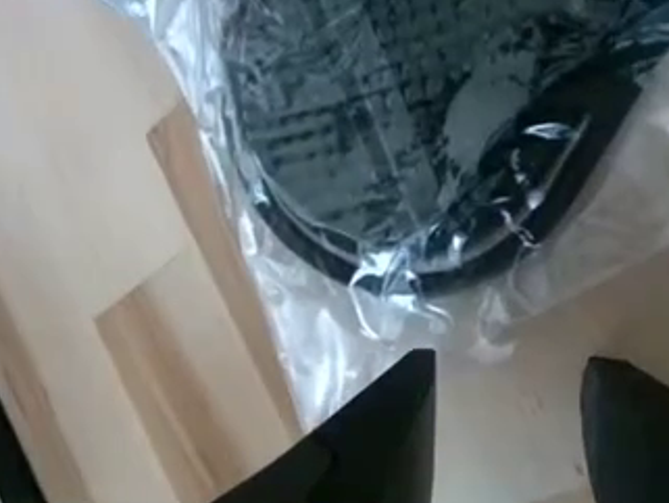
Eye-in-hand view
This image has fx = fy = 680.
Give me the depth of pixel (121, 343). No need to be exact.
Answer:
0.17 m
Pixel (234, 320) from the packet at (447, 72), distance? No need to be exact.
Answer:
0.07 m
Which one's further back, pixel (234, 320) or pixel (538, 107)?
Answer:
pixel (234, 320)
